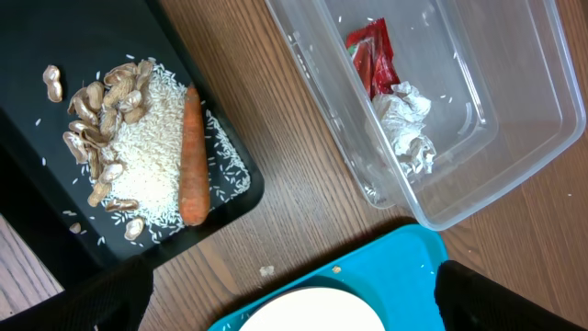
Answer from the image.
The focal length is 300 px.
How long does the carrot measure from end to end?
0.126 m.
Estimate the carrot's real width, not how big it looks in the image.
0.022 m.
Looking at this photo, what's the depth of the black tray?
0.256 m.
